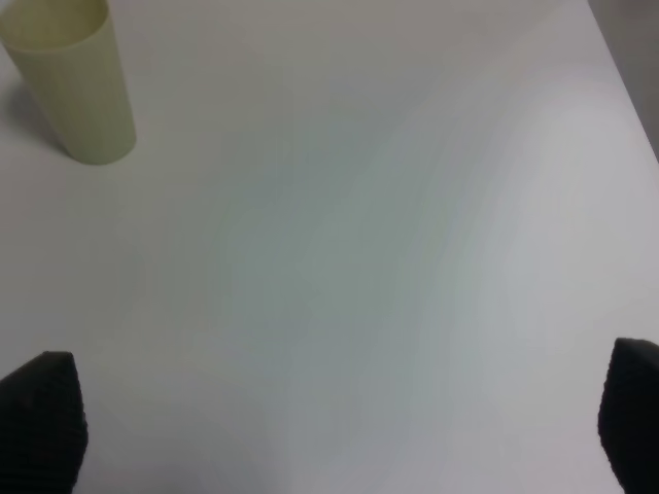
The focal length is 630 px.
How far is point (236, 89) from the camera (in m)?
0.543
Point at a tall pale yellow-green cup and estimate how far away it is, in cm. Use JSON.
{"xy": [69, 95], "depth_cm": 40.3}
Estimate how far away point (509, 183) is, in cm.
50.1
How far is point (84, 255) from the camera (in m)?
0.424
